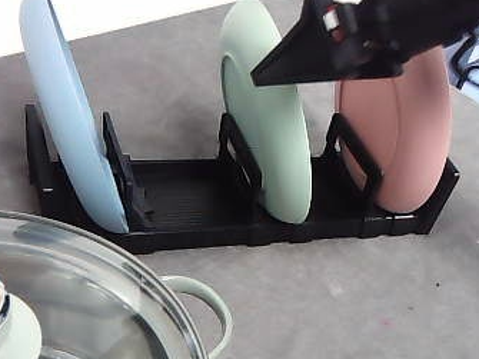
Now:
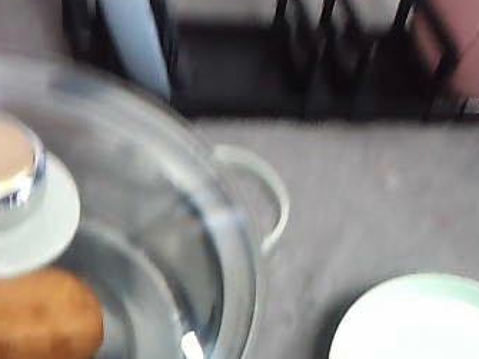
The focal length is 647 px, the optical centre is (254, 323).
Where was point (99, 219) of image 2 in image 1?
[63, 348]
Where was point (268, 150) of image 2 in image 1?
[220, 273]
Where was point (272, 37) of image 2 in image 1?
[218, 177]
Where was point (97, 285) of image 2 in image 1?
out of view
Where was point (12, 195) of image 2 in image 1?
out of view
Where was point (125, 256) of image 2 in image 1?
out of view
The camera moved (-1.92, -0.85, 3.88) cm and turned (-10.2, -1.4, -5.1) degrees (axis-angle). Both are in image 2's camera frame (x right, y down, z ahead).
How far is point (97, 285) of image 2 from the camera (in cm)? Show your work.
Same point in image 1: out of view, so can't triangulate
Depth by eye ≈ 40.8 cm
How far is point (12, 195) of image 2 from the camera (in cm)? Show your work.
Same point in image 1: out of view, so can't triangulate
Depth by eye ≈ 23.5 cm
